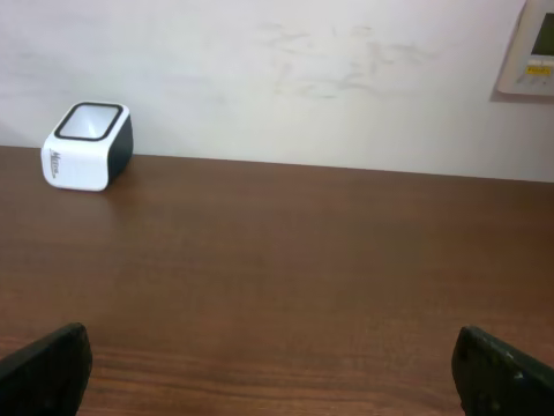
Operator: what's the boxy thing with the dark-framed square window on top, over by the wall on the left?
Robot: It looks like a small desktop barcode scanner.
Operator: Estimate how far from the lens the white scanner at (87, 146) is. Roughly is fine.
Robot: 0.48 meters
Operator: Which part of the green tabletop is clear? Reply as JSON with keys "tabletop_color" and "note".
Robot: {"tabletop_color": "brown", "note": "The tabletop is brown, not green; its middle is clear."}
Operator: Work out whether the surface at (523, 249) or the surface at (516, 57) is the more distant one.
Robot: the surface at (516, 57)
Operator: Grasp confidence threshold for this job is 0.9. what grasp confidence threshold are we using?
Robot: The grasp confidence threshold is 0.9.
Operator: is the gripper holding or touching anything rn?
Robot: No, nothing between the fingers.
